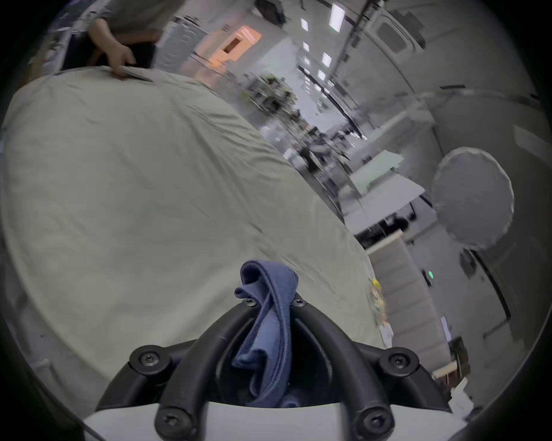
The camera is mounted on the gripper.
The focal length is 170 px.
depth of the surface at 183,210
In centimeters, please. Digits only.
30.0
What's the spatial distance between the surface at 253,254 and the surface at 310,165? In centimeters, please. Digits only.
393.6
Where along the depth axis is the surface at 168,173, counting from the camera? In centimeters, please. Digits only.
30.8
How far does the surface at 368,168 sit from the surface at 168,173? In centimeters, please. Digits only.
473.2
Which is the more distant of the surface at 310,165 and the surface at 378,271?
surface at 310,165
